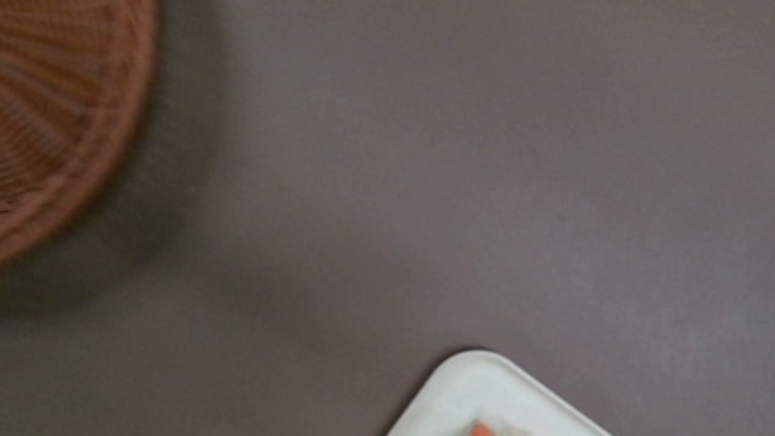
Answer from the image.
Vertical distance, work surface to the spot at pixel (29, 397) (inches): 0.0
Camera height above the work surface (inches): 17.7
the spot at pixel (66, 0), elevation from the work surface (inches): 0.7
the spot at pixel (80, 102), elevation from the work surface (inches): 0.7
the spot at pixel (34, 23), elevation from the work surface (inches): 0.7
